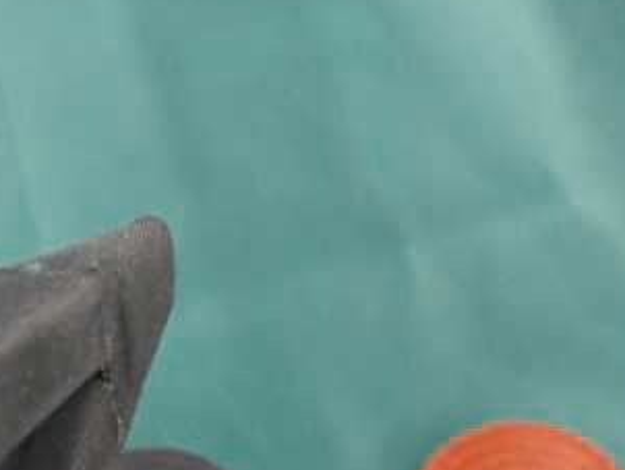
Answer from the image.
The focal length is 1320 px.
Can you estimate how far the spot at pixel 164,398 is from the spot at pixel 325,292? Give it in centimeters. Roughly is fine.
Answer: The vector from the spot at pixel 325,292 to the spot at pixel 164,398 has a length of 6 cm.
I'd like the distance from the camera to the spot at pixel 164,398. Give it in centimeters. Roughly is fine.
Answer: In this image, the depth of the spot at pixel 164,398 is roughly 41 cm.
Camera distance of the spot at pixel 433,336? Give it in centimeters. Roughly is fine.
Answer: The distance between the lens and the spot at pixel 433,336 is 42 cm.
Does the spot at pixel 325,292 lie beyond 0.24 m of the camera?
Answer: yes
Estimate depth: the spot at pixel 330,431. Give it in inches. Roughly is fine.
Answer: The camera sees the spot at pixel 330,431 at a depth of 16 in.
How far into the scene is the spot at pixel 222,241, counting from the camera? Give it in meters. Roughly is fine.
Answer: The depth of the spot at pixel 222,241 is 0.43 m.
